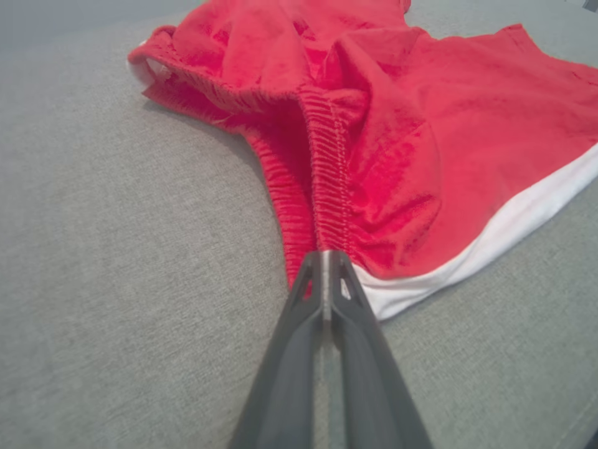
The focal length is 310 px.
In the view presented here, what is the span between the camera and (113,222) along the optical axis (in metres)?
0.148

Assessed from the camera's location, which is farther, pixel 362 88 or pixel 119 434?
pixel 362 88

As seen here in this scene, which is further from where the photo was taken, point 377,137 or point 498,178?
point 498,178

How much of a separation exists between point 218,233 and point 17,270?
82 millimetres

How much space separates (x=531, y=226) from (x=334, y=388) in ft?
0.442

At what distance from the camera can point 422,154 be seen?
134 millimetres

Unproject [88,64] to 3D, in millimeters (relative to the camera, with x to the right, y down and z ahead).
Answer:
(-159, -121, 247)

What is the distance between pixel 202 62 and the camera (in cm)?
20.1

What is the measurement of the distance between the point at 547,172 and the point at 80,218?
254mm

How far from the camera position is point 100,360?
4.51 inches

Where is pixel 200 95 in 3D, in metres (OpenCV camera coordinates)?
(-0.057, -0.075, 0.187)

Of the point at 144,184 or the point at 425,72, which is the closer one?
the point at 144,184

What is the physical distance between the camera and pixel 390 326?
126 millimetres

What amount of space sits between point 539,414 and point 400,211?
4.03 inches

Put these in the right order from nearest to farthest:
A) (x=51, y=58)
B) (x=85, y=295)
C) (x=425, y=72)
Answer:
(x=85, y=295) < (x=425, y=72) < (x=51, y=58)

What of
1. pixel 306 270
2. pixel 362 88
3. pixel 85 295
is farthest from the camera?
pixel 362 88

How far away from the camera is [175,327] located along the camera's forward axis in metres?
0.122

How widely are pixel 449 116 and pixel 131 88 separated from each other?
0.688 feet

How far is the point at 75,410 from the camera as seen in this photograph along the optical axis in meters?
0.105

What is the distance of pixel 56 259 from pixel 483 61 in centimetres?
30.0

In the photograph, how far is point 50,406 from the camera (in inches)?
4.15

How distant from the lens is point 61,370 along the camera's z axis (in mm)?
112

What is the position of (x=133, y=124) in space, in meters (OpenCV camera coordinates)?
(-0.097, -0.059, 0.191)
